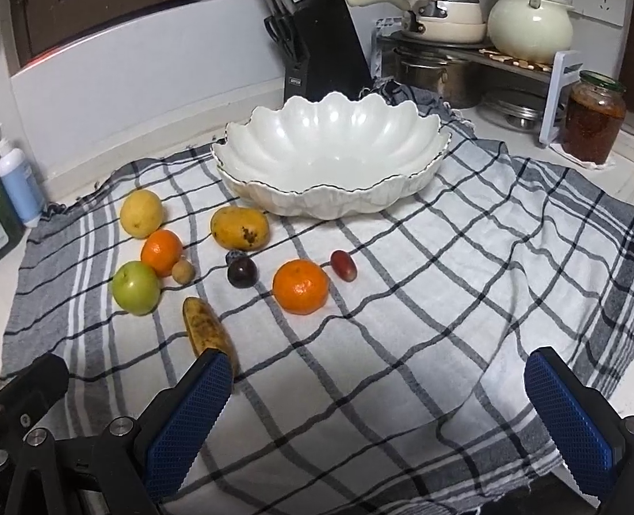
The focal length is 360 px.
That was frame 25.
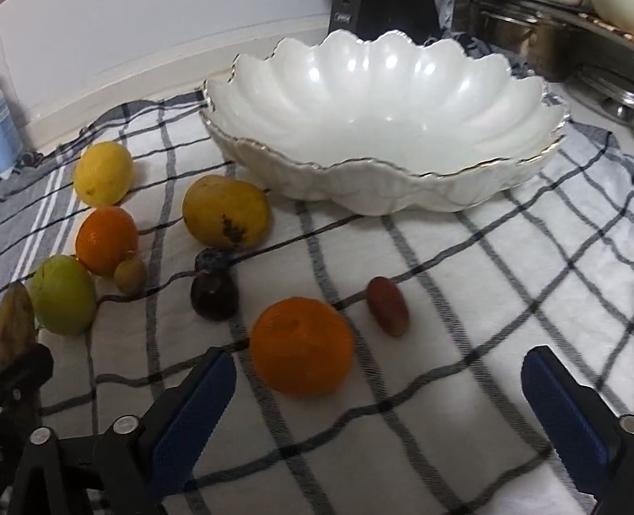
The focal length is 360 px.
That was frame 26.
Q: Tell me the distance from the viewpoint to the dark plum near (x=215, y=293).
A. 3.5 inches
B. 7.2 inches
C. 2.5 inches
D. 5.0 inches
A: B
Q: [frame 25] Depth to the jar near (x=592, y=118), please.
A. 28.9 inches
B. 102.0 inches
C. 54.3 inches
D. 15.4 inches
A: D
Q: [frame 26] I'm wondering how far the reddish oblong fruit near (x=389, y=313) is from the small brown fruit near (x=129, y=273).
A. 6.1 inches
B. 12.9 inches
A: A
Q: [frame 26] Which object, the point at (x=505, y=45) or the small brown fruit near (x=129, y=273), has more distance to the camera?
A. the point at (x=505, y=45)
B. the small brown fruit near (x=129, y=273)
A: A
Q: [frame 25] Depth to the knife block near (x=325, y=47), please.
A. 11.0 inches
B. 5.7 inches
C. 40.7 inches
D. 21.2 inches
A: D
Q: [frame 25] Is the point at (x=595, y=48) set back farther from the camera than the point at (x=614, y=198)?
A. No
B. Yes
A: B
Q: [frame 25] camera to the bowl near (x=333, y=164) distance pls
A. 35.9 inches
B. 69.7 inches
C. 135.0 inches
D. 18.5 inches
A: D
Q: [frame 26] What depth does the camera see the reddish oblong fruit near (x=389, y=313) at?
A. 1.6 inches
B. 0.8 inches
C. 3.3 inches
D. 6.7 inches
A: D
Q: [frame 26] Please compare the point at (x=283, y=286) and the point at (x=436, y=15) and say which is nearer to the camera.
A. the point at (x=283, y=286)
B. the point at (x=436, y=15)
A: A
